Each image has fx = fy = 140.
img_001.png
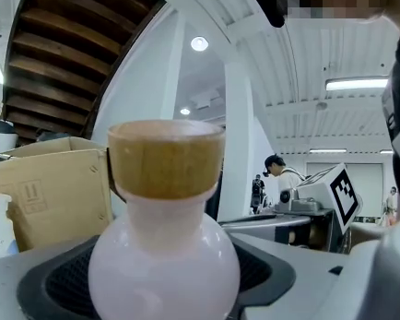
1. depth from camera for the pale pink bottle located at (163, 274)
53 mm
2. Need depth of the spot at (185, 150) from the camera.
46 mm
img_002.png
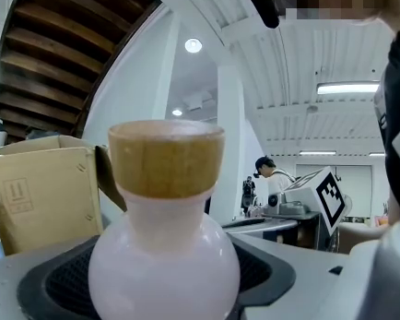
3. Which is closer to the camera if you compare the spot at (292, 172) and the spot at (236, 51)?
the spot at (236, 51)
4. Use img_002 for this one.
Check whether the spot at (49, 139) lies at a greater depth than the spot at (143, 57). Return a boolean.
false
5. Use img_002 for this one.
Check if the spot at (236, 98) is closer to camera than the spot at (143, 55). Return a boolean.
false
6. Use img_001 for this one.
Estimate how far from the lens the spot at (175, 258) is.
59 mm
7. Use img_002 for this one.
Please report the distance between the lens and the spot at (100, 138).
1124 mm
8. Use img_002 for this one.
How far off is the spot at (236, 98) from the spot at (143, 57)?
1014 mm
